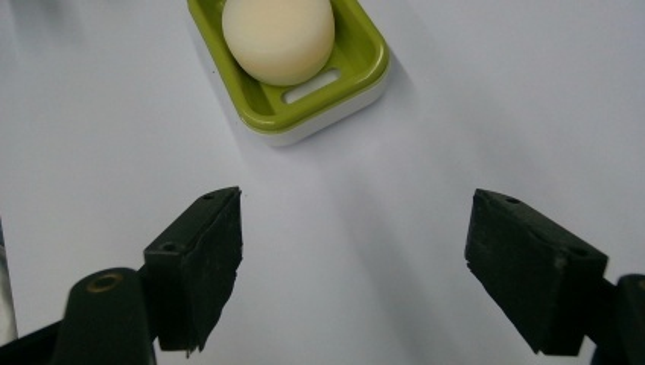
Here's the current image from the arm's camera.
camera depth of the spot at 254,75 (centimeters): 20.1
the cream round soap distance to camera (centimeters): 18.2
